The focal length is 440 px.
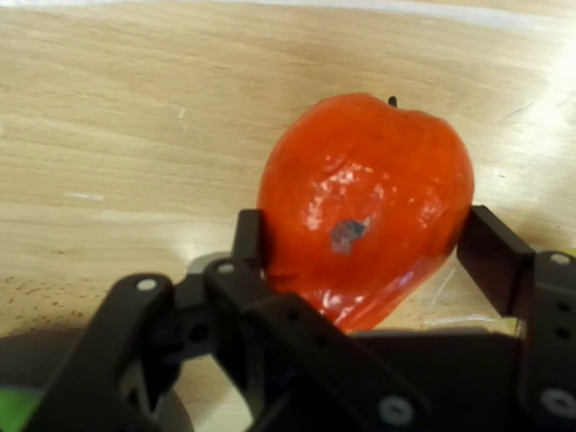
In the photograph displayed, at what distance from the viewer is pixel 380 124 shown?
0.137m

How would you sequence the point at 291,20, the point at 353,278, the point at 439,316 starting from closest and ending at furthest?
the point at 353,278 → the point at 291,20 → the point at 439,316

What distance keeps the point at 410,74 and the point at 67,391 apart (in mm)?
175

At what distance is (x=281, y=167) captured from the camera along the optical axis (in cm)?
14.3

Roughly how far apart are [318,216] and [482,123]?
0.374 ft

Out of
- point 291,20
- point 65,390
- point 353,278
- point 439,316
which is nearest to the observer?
point 65,390

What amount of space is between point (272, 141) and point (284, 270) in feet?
0.253

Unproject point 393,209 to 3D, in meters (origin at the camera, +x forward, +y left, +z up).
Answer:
(0.130, -0.032, 0.002)

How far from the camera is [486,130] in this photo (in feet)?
0.663

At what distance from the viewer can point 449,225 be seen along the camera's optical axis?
14.0 cm

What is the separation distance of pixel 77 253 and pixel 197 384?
0.103 metres

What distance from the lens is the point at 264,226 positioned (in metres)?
0.151

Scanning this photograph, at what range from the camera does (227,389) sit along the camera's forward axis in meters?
0.262

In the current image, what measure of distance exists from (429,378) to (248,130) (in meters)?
0.144

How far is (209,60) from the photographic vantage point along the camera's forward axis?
0.625ft

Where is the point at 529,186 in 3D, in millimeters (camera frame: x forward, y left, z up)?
(212, -119, 15)

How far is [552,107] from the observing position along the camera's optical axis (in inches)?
7.73

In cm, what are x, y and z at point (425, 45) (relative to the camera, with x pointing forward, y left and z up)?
(19.1, -6.1, 7.5)

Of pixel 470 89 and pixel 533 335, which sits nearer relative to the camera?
pixel 533 335

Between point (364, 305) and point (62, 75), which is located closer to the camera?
point (364, 305)

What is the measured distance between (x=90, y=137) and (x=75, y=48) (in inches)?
1.52

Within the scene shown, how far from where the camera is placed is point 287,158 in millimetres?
142
